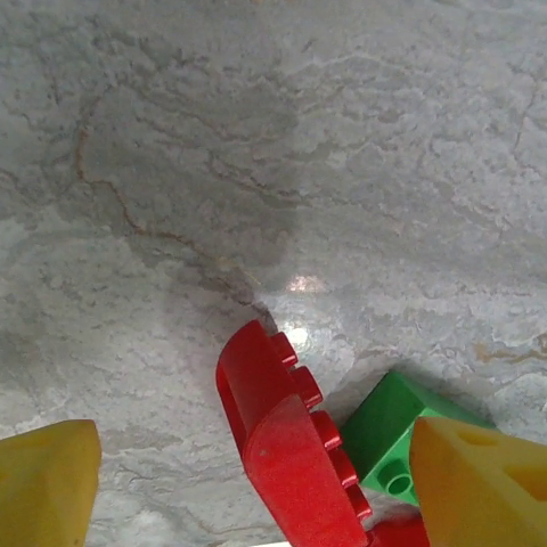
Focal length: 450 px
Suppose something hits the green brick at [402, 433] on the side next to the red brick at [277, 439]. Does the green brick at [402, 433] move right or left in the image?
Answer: right
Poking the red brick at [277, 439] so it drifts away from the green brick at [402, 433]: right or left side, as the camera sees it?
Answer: right
